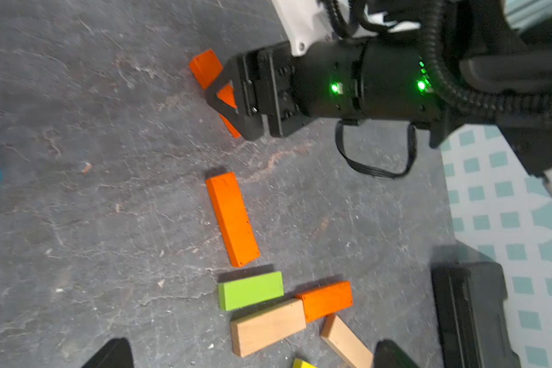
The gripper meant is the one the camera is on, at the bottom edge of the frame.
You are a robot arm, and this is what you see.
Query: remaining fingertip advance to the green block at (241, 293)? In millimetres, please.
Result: Looks like 160 millimetres.
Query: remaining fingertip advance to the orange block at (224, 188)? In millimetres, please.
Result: Looks like 210 millimetres.
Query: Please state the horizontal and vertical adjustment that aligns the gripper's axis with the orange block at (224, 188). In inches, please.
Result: It's 1.0 inches to the left and 2.0 inches down.
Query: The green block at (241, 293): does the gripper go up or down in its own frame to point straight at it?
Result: To aim directly at the green block at (241, 293), the end effector must shift, in its own frame, down.
